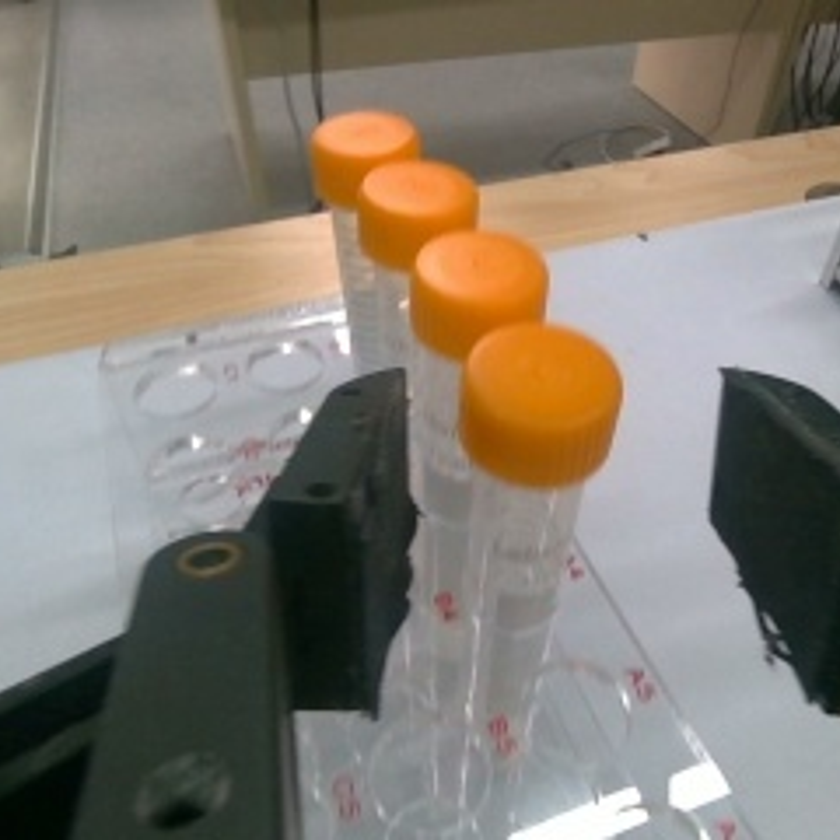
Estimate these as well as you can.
- I'm curious how wide the orange cap at (540, 383) is. Measure in inches.
- 0.7 inches
